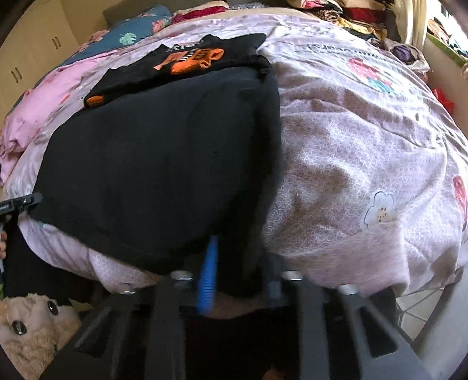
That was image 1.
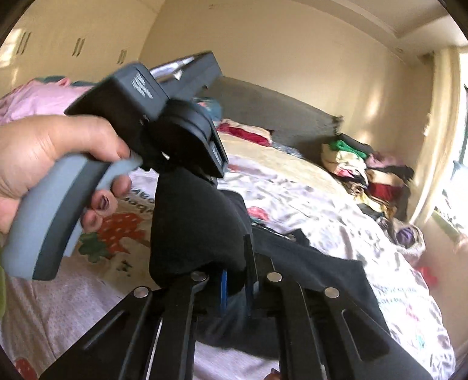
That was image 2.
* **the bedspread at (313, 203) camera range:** 59 cm
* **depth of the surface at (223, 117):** 192 cm
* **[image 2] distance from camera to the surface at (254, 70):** 194 cm
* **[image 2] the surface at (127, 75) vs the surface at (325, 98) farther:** the surface at (325, 98)
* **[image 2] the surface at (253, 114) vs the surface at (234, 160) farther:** the surface at (253, 114)
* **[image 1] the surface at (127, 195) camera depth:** 13 cm
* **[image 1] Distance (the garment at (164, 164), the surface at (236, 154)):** 6 cm
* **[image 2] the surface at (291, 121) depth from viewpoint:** 187 cm
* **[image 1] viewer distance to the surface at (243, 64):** 21 cm
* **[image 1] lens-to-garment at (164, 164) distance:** 14 cm
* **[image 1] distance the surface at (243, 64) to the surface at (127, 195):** 22 cm
